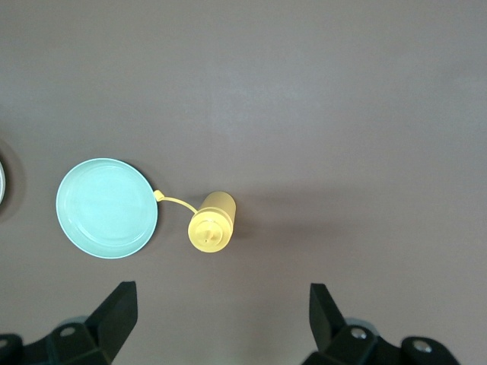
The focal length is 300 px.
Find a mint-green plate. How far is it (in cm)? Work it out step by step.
Pixel: (105, 201)
Edge pixels: (56, 208), (157, 208)
Span in pixels = 157 - 56 = 101 px
Actual span ≈ 19.7 cm
Distance from the camera = focal length * actual span / span in pixels = 300 * 19.7 / 101 = 58.5 cm
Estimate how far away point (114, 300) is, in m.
0.127
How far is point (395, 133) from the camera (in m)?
0.541
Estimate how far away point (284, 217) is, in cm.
57.3
